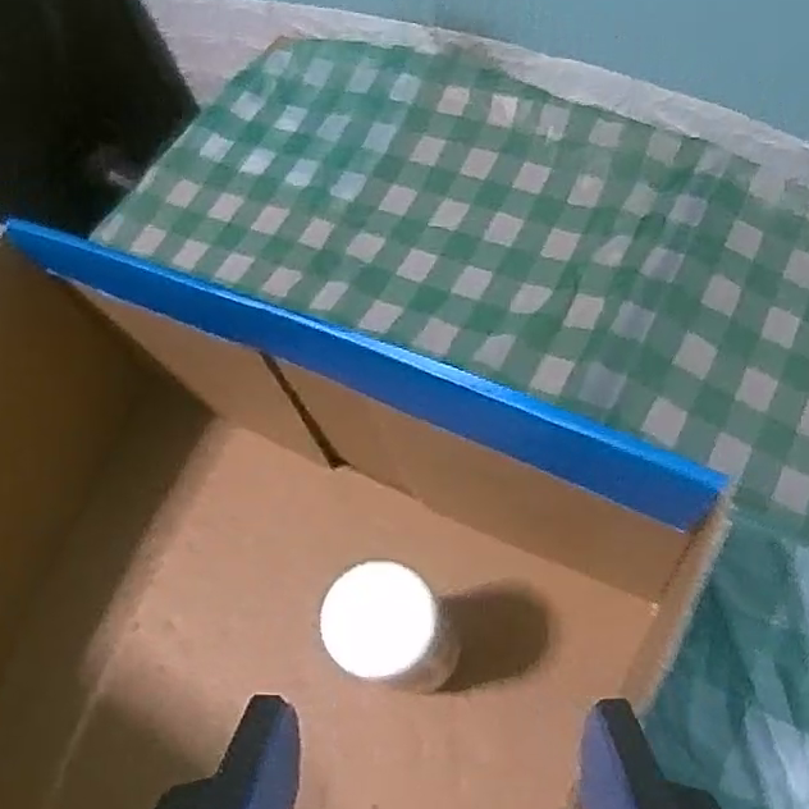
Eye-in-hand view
Question: To get to the cardboard box at [24, 515], must the white pill bottle at [379, 639] move right or left in the picture?
Answer: left

Question: Is the measured width of the white pill bottle at [379, 639] below 2.8 inches?
Answer: Yes.

Question: Down or up: in the picture, where is the white pill bottle at [379, 639] compared with the cardboard box at [24, 515]?
Answer: down

